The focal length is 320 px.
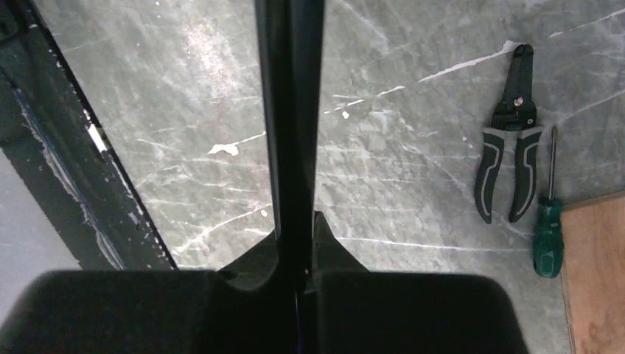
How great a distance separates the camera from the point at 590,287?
351mm

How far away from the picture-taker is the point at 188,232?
1.250ft

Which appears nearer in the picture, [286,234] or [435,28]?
[286,234]

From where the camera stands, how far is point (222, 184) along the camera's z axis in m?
0.358

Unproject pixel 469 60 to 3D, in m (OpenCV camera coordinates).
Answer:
(0.141, -0.108, 0.297)

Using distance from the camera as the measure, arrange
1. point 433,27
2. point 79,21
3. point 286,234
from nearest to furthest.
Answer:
point 286,234
point 433,27
point 79,21

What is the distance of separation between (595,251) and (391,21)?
0.321 metres

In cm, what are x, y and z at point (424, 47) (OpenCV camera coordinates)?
(9.9, -11.9, 29.7)

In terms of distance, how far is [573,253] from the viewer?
1.113 ft

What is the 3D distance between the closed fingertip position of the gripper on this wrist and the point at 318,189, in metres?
0.201

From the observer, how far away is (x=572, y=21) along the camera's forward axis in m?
0.281

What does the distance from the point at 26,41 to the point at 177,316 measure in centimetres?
43.3

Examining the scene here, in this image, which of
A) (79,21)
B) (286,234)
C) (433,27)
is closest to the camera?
(286,234)

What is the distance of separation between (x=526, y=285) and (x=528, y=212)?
0.096 meters

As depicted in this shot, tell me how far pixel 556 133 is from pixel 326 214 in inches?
9.62

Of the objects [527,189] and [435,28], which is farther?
[527,189]

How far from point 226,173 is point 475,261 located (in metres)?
0.298

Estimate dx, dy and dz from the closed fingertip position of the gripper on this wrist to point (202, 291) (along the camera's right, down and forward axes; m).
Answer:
(-0.006, -0.007, -0.116)

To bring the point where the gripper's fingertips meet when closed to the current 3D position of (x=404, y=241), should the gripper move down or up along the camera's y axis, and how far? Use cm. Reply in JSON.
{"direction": "down", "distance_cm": 5.6}

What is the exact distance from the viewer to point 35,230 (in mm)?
392

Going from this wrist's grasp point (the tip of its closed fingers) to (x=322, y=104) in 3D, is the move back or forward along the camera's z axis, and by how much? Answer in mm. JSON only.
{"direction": "forward", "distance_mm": 172}

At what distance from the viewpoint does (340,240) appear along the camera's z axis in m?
0.368

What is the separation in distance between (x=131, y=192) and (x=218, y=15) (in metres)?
0.222

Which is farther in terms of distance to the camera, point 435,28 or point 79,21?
point 79,21

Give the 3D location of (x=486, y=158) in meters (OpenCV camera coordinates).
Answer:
(0.169, -0.017, 0.320)

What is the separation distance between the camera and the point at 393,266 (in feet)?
1.221

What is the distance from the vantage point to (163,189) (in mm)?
365
